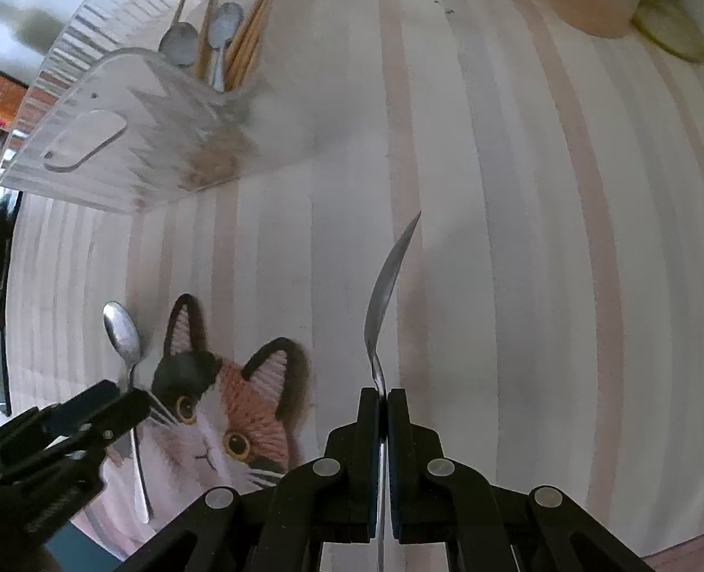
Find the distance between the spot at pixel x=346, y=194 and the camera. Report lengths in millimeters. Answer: 153 mm
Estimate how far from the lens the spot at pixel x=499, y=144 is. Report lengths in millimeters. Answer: 136 mm
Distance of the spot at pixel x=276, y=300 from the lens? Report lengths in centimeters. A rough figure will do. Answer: 16 cm
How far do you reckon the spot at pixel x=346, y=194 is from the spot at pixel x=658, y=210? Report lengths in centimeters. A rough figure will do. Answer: 15 cm
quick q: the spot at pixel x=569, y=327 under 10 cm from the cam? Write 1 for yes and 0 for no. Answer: 0
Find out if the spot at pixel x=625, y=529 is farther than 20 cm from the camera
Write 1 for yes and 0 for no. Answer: 0
